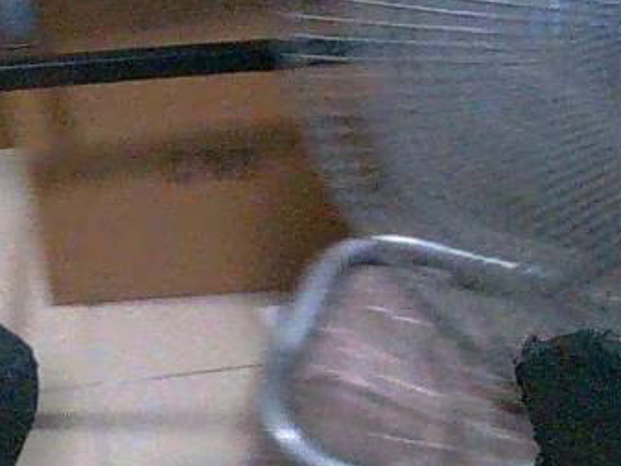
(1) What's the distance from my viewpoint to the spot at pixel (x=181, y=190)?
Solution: roughly 0.942 meters
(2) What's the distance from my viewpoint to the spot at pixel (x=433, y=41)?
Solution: roughly 0.336 meters
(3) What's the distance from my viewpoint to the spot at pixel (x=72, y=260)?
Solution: roughly 0.989 meters
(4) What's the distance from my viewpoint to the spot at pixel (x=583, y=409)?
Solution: roughly 0.092 meters
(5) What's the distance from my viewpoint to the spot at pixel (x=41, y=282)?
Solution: roughly 1.073 meters
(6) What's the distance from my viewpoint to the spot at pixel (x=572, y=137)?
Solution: roughly 0.326 meters
